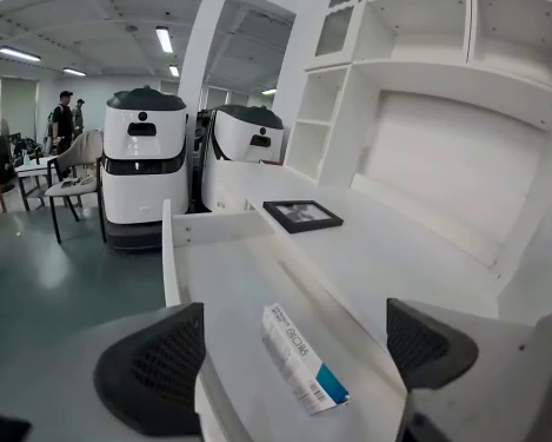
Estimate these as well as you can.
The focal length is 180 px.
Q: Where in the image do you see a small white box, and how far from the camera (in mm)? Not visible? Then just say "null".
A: (x=303, y=358), 158 millimeters
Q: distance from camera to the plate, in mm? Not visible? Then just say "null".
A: null
